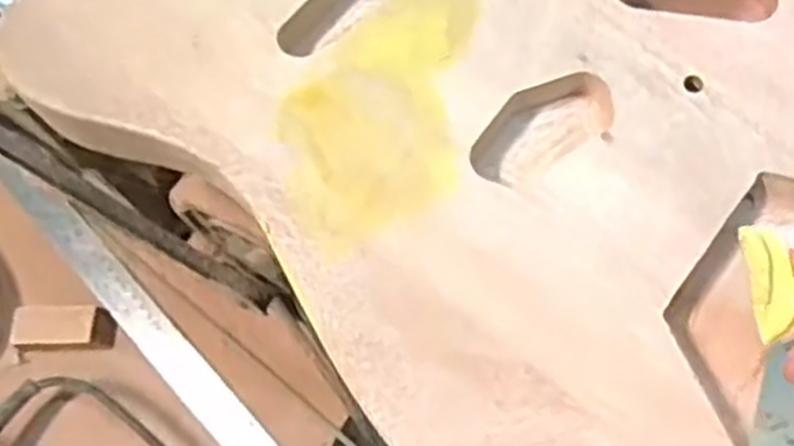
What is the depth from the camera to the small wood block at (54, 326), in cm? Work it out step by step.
Edge pixels: (10, 327), (95, 326)
Actual size across the line of sight ≈ 6.5 cm
Size in the image = √((95 − 10)² + (327 − 326)²) = 85 px
Focal length ≈ 860 px
Depth = focal length × actual size ÷ size in the image = 860 × 6.5 ÷ 85 = 65.8 cm
